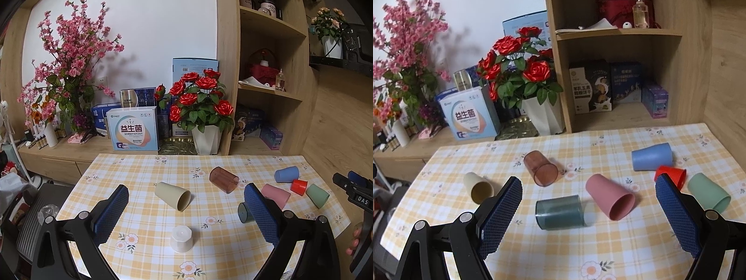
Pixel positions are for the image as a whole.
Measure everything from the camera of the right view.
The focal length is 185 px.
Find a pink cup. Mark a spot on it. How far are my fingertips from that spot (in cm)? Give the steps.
Where the fingertips would meet: pixel (588, 181), depth ≈ 12.9 cm
Pink cup: pixel (610, 196), depth ≈ 34.7 cm
Ahead = object depth - fingertip depth = 34.7 - 12.9 = 21.8 cm
Right of the fingertips ≈ 4.6 cm
Down from the fingertips ≈ 9.4 cm
Distance = √(ahead² + right² + down²) = √(21.8² + 4.6² + 9.4²) = 24.2 cm
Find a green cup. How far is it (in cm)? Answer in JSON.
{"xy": [708, 196], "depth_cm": 31.4}
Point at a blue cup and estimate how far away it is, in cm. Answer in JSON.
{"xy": [652, 161], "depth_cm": 45.2}
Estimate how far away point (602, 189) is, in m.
0.372
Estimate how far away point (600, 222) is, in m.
0.366
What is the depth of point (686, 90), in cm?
59.3
